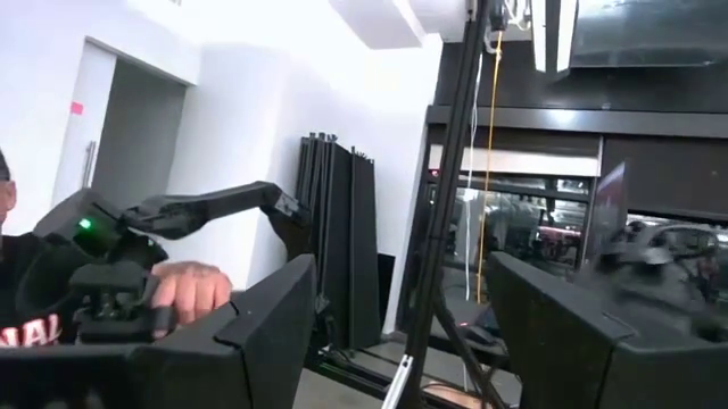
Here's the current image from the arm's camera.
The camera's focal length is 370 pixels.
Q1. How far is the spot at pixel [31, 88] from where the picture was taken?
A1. The camera is 2.333 m from the spot at pixel [31, 88].

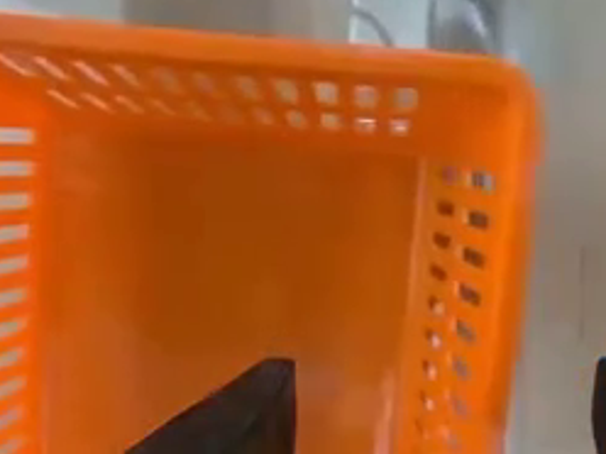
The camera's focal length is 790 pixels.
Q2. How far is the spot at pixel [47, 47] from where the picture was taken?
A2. The camera is 0.131 m from the spot at pixel [47, 47].

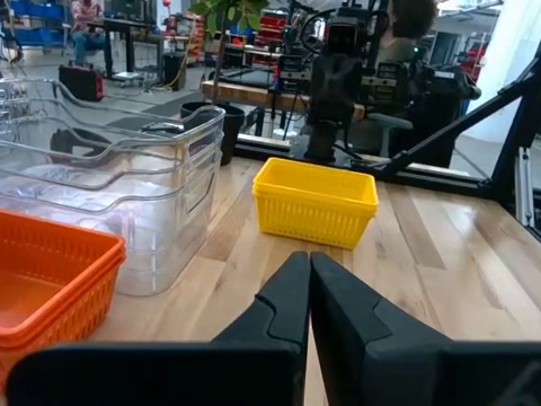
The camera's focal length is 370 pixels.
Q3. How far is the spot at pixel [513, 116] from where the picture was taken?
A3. The camera is 0.721 m from the spot at pixel [513, 116].

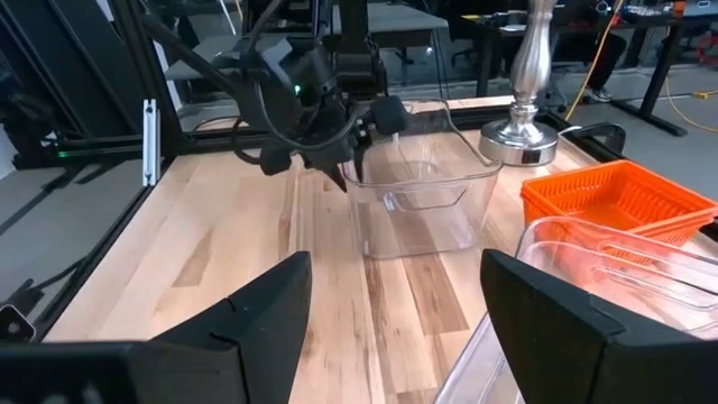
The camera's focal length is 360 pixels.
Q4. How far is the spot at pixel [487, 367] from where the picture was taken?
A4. The camera is 0.300 m from the spot at pixel [487, 367].

